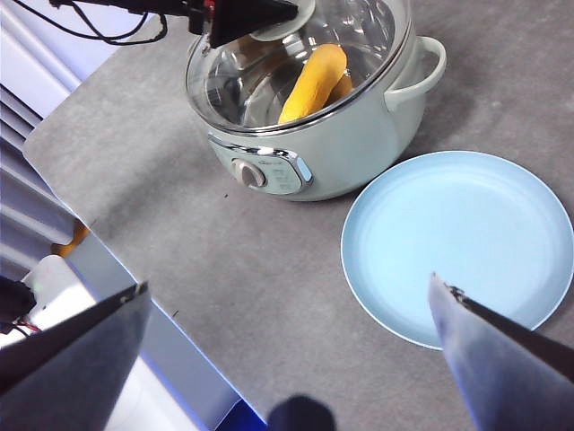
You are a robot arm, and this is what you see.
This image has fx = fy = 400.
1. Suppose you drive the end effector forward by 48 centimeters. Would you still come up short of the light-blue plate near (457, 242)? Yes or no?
no
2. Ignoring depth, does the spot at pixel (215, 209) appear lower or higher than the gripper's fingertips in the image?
The spot at pixel (215, 209) is higher in the image.
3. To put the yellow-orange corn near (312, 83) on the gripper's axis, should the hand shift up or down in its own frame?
It's up in the gripper's frame.
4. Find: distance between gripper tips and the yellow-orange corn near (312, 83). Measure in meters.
I'd put it at 0.355 meters.
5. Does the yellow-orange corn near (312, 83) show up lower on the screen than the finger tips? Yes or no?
No.
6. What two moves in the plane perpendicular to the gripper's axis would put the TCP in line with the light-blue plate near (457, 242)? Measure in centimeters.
Move the gripper 15.7 centimeters right and 9.3 centimeters down.
